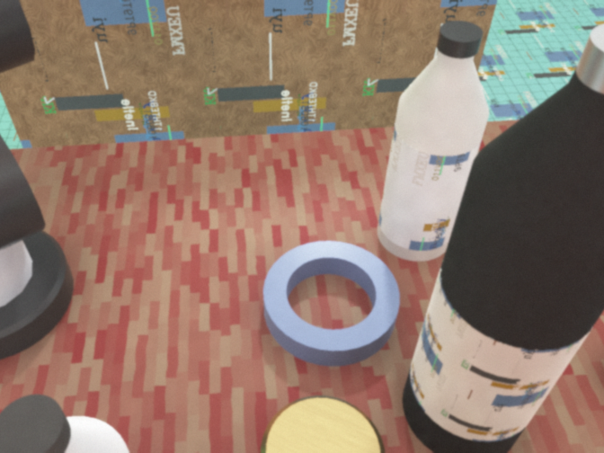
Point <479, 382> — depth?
Approximately 365 mm
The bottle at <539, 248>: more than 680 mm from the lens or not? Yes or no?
No
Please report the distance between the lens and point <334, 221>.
Approximately 605 mm
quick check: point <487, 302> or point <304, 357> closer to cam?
Point <487, 302>
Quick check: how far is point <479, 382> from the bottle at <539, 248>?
Approximately 120 mm
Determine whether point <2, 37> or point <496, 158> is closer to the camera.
Point <496, 158>
